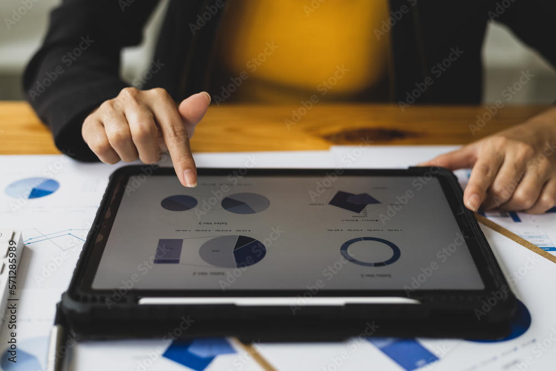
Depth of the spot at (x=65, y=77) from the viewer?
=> 608 millimetres.
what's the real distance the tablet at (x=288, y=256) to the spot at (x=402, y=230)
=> 84 millimetres.
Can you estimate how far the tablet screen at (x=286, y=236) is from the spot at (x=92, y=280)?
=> 126 millimetres.
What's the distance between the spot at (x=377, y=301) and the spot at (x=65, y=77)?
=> 392 millimetres.
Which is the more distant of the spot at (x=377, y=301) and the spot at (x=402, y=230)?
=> The spot at (x=402, y=230).
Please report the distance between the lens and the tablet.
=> 402 millimetres.
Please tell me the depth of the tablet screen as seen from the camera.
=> 423 millimetres.
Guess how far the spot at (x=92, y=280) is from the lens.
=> 378 millimetres.
